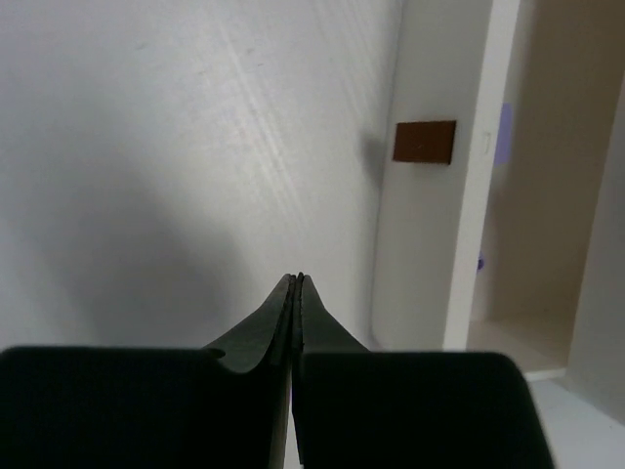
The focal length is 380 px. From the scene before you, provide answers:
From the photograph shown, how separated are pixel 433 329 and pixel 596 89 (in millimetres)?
223

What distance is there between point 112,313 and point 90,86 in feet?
0.38

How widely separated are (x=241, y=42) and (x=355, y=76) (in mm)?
66

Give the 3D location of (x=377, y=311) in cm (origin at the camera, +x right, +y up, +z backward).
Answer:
(4.1, -4.5, -24.5)

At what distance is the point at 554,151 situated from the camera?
10.57 inches

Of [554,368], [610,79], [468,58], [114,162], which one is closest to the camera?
[468,58]

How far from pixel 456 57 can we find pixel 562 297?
22.5cm

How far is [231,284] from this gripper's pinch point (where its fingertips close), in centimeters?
8.2

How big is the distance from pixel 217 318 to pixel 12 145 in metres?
0.13

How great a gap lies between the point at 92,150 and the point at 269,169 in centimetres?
8.8

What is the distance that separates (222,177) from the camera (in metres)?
0.21

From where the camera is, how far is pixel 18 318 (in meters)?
0.19

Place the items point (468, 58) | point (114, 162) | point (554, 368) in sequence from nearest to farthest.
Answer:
1. point (468, 58)
2. point (114, 162)
3. point (554, 368)

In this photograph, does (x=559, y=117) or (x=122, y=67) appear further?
(x=559, y=117)

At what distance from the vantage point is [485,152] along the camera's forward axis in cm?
16.7

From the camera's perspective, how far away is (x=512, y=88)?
0.808 ft

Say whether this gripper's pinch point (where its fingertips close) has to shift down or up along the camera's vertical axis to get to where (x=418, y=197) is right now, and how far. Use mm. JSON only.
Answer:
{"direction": "up", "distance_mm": 39}

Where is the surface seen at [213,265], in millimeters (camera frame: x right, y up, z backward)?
(-56, -14, -215)

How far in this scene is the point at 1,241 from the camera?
0.592ft

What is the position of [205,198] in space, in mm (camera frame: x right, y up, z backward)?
(-58, 22, -206)

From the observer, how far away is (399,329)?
218 mm

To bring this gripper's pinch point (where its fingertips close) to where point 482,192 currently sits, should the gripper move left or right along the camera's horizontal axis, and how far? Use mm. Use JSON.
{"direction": "right", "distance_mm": 82}

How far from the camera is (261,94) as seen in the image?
8.03 inches

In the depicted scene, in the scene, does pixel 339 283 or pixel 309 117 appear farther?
pixel 339 283

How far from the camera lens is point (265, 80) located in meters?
0.20

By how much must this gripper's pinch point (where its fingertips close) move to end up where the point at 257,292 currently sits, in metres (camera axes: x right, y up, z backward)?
(-0.027, -0.014, -0.077)
